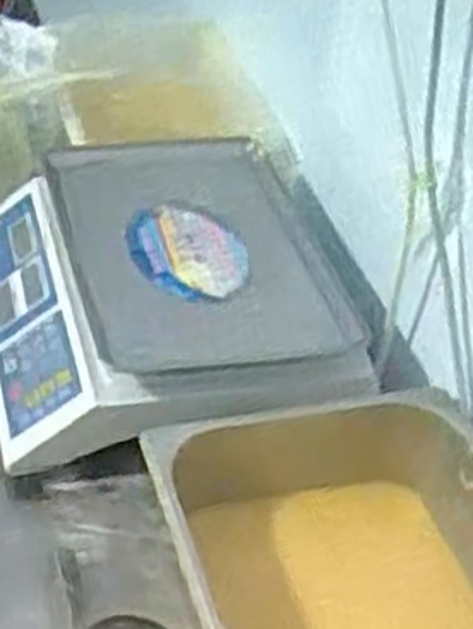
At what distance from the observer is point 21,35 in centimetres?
119.7

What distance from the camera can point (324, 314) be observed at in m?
1.017

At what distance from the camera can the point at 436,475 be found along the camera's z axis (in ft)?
2.890

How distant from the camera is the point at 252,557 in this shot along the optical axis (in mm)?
896

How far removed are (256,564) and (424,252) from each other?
0.303 m

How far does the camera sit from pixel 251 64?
48.84 inches

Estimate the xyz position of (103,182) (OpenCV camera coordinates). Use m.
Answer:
(-0.137, -0.136, 1.112)

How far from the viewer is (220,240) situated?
102.3cm

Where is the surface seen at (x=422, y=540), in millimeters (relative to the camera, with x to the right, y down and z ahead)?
(144, 176, 865)

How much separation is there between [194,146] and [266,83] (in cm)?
15.2

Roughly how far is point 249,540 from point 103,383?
0.176 m

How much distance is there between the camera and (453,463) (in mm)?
874

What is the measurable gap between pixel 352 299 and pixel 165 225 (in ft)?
0.617

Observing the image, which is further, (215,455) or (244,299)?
(244,299)

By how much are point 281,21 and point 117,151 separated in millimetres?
234

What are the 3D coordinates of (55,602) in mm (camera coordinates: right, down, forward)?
(-142, 226, 849)

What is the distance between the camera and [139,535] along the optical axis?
908mm

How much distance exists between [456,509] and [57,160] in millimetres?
522

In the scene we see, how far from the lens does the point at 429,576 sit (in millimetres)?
853

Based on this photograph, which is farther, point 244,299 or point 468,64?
point 244,299
